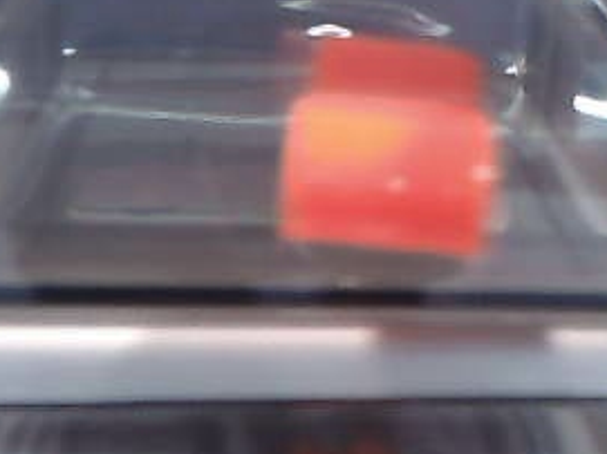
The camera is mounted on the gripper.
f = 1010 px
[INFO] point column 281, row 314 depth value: 10.2 centimeters
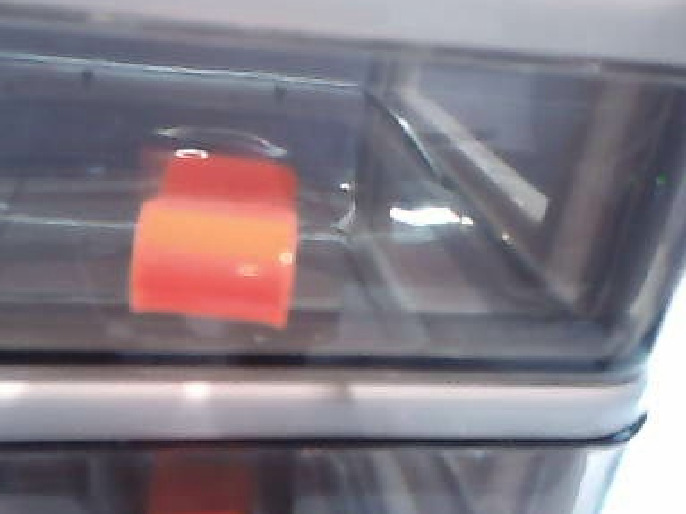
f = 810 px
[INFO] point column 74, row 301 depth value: 10.3 centimeters
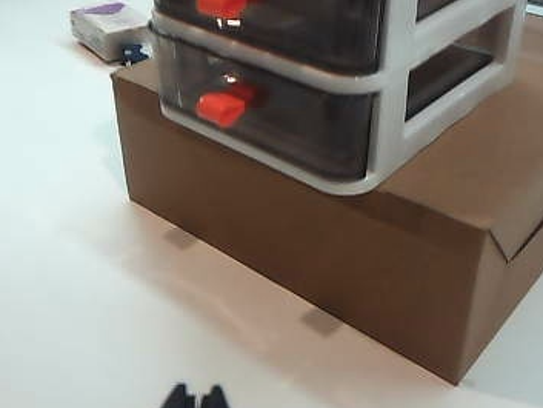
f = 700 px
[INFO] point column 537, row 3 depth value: 69.6 centimeters
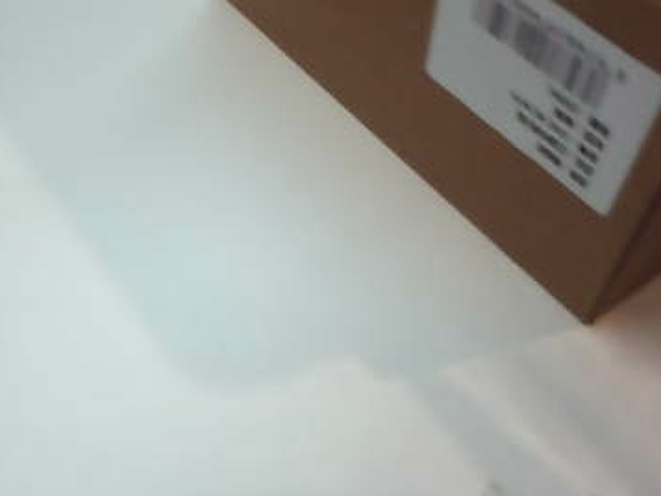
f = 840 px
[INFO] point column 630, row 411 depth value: 21.1 centimeters
